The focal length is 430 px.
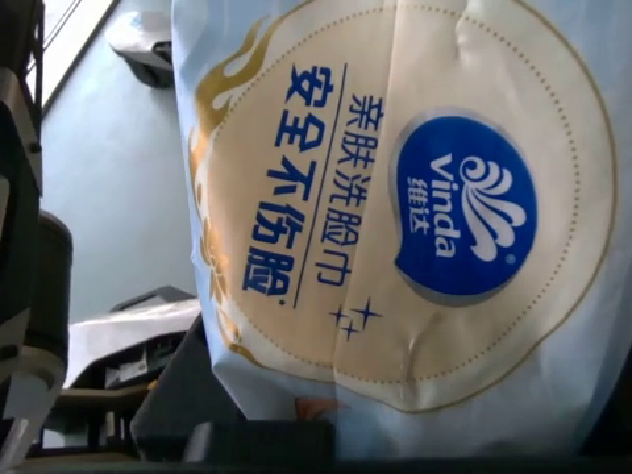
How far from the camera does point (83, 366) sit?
95.3 centimetres

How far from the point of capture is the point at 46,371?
413mm

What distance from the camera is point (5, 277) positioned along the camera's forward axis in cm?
34.8

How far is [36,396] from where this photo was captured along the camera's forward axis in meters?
0.422

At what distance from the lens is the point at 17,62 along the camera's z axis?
44.3cm

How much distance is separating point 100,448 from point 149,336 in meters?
0.236

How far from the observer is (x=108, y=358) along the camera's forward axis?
3.133 ft

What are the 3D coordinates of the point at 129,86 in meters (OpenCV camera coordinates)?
(-0.732, -0.599, 1.775)

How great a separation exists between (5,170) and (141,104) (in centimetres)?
144.4

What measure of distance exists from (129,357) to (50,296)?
1.907 ft

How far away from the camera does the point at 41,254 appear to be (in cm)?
44.3

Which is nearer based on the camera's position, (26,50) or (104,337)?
(26,50)

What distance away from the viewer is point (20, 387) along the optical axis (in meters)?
0.403

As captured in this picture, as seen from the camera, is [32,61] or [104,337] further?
[104,337]

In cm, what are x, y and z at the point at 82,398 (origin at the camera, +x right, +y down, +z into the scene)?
(-41.5, 28.9, 81.0)

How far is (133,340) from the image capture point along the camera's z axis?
95.7 centimetres

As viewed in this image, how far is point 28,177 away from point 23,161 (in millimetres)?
14

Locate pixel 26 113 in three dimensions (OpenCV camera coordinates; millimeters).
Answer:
(-270, -116, 429)

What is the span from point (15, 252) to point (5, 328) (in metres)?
0.063

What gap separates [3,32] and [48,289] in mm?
259
